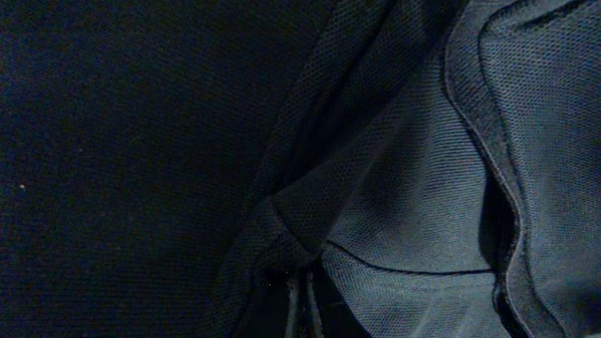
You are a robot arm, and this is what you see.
Question: depth from camera for pixel (404, 308)
Answer: It's about 0.109 m away.

Question: depth of pixel (154, 140)
Answer: I'd estimate 0.076 m.

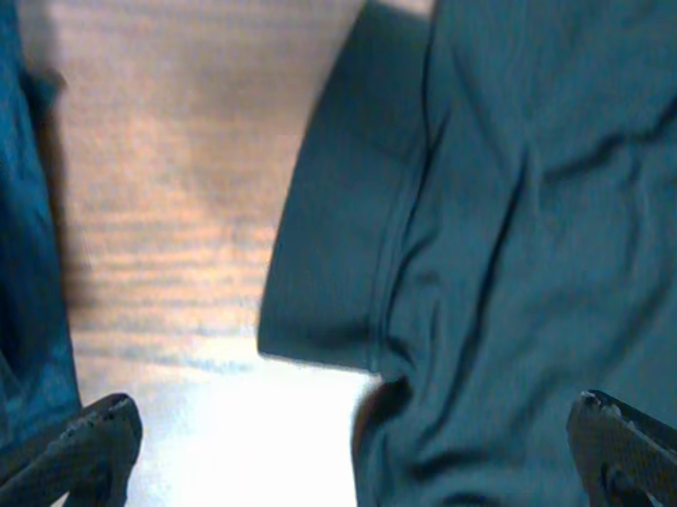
Question: depth from camera for pixel (20, 283)
Answer: It's about 0.218 m away.

Question: depth of pixel (481, 387)
Answer: I'd estimate 0.265 m.

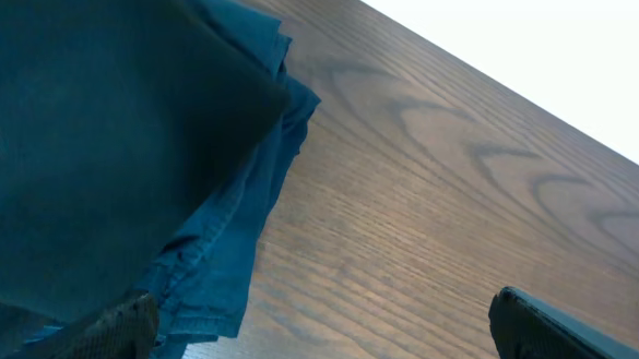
Question: depth from camera for pixel (25, 196)
Answer: It's about 0.169 m away.

Question: depth of pixel (62, 298)
Answer: I'd estimate 0.176 m.

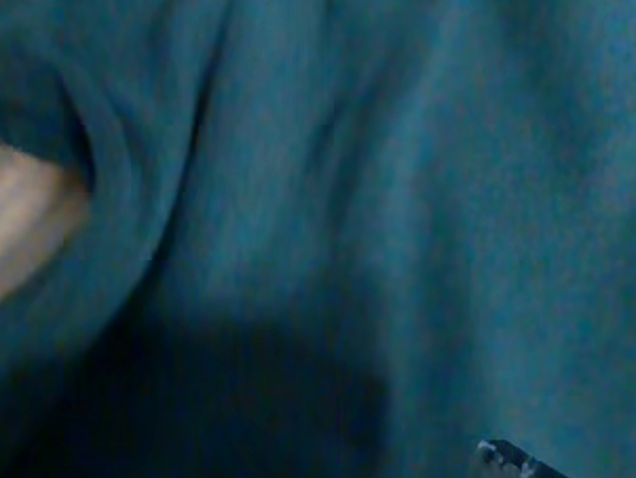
Question: depth from camera for pixel (307, 369)
Answer: It's about 0.125 m away.

Question: depth of pixel (446, 301)
Answer: I'd estimate 0.131 m.

